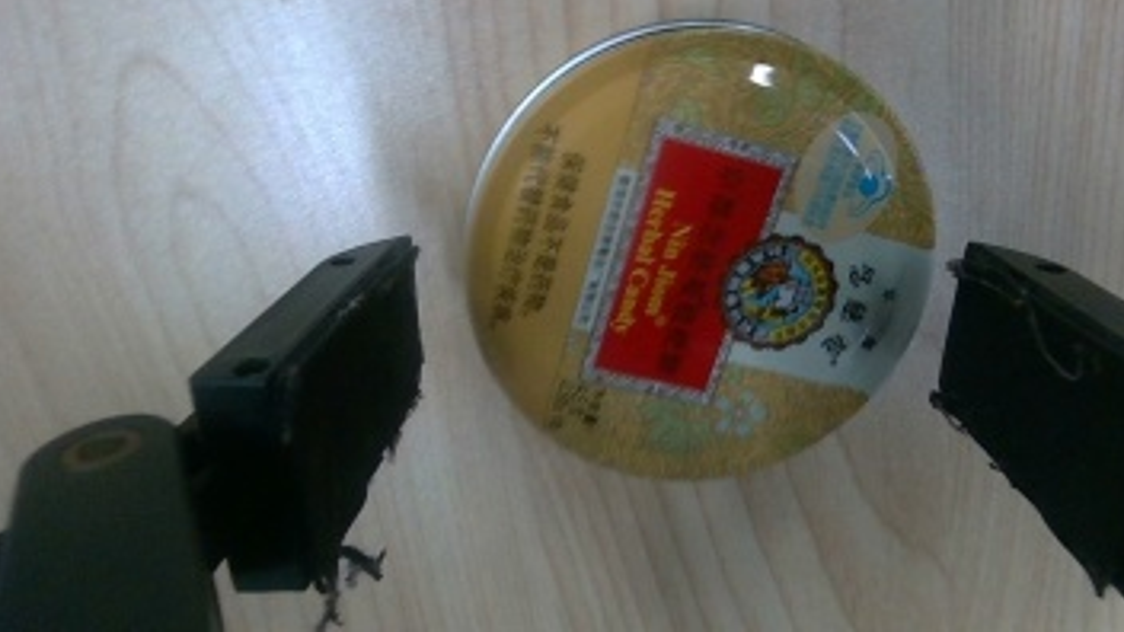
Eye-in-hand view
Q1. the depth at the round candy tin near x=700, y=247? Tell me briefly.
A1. The distance from the camera to the round candy tin near x=700, y=247 is 10.1 cm.

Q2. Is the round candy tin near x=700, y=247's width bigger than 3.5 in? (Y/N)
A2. N

